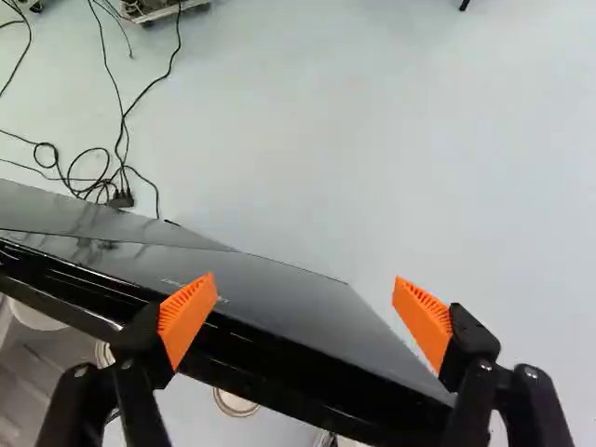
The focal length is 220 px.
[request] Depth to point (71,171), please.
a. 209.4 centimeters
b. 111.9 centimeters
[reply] b
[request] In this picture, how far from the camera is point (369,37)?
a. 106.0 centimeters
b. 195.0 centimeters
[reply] a
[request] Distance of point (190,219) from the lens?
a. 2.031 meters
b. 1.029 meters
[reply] b
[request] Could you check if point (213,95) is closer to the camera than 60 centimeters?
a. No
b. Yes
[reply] a
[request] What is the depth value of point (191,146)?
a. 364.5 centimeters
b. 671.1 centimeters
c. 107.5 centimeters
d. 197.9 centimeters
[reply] c
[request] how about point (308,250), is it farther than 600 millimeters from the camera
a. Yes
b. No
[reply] a
